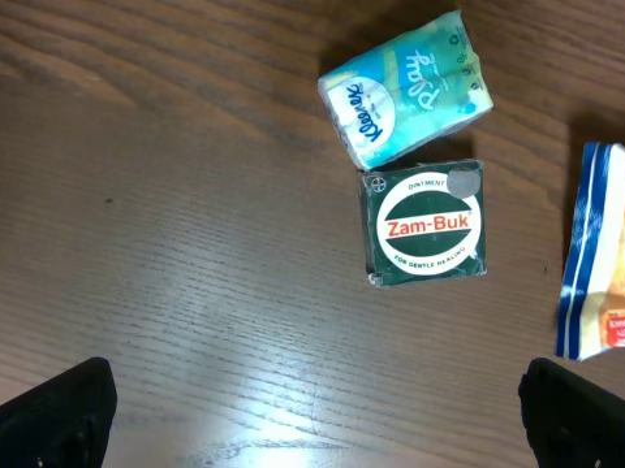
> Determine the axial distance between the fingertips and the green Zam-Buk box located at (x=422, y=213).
The along-axis distance from the fingertips to the green Zam-Buk box works out to 13.5 cm.
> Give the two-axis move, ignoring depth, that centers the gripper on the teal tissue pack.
Depth aside, aligning with the teal tissue pack needs a move of 4.4 cm right and 4.3 cm up.
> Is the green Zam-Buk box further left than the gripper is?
No.
